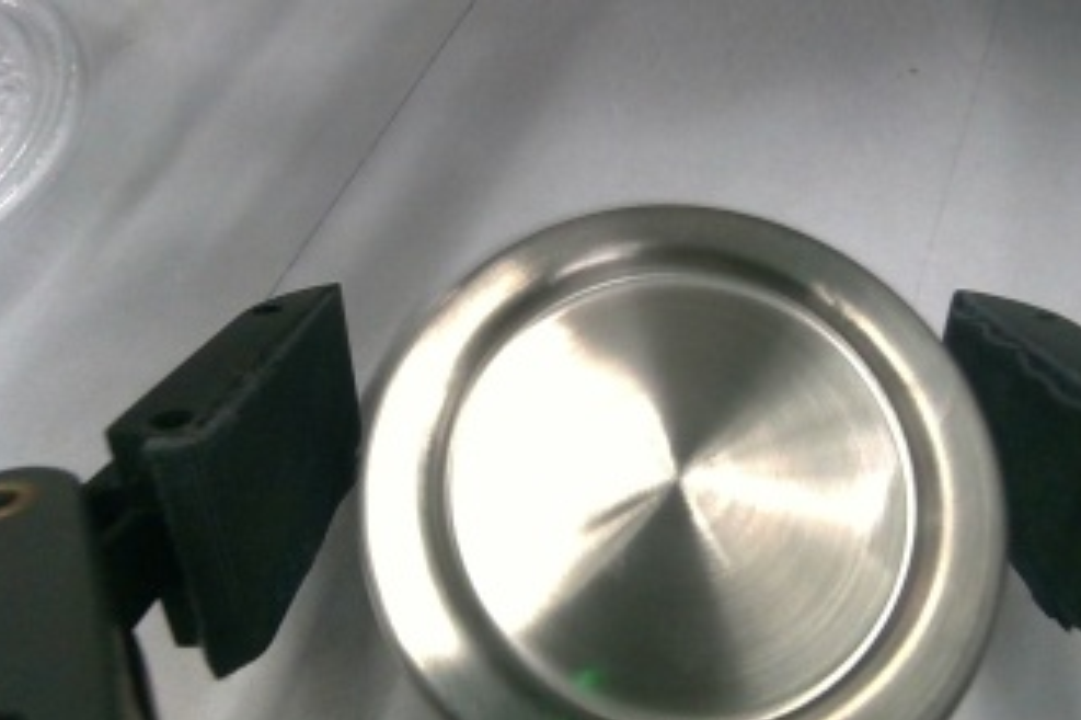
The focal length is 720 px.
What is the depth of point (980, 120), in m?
0.124
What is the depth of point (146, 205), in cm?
11.7
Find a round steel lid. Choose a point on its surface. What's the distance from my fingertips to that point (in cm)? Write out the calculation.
Where the fingertips would meet: pixel (629, 364), depth ≈ 10.8 cm
Round steel lid: pixel (681, 498), depth ≈ 7.9 cm
Forward = object depth - fingertip depth = 7.9 - 10.8 = -2.9 cm
Right of the fingertips ≈ 0.4 cm
Down from the fingertips ≈ 1.6 cm
Distance = sqrt(forward^2 + right^2 + down^2) = sqrt((-2.9)^2 + 0.4^2 + 1.6^2) = 3.3 cm
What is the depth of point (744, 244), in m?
0.088
